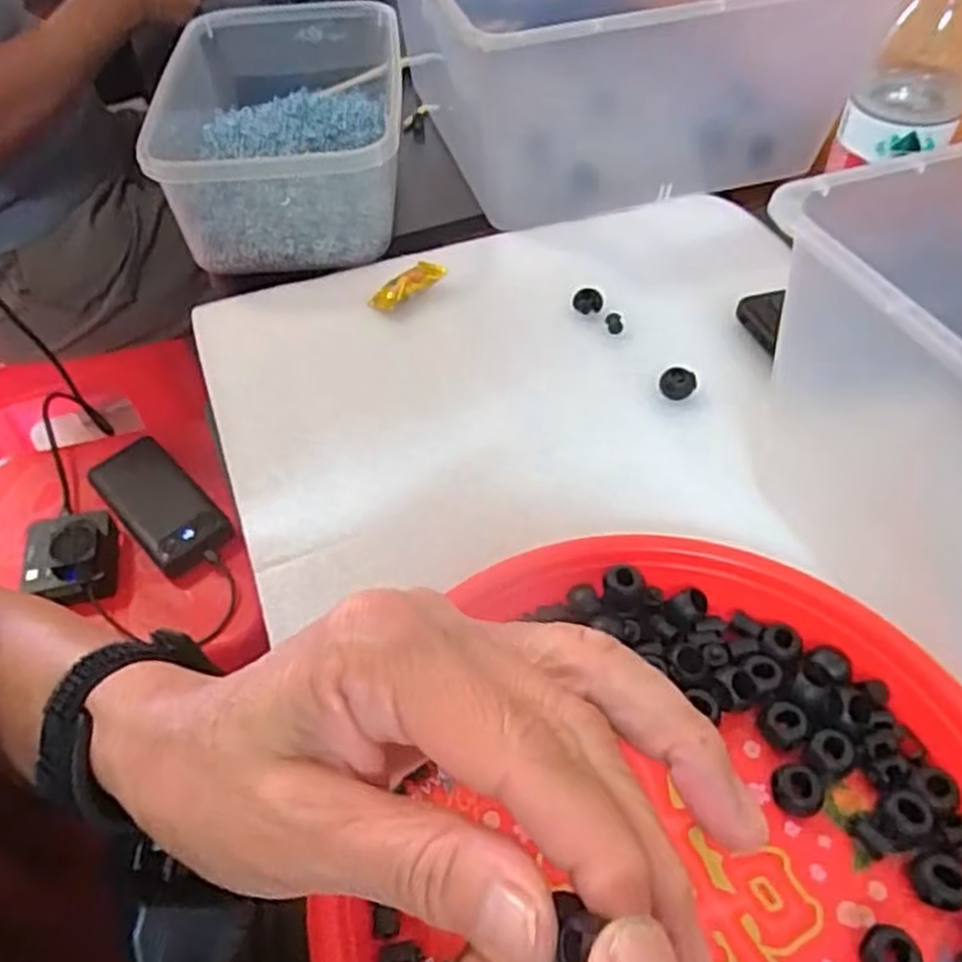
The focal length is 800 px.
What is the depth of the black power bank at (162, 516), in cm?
75.6
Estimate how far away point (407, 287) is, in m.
0.508
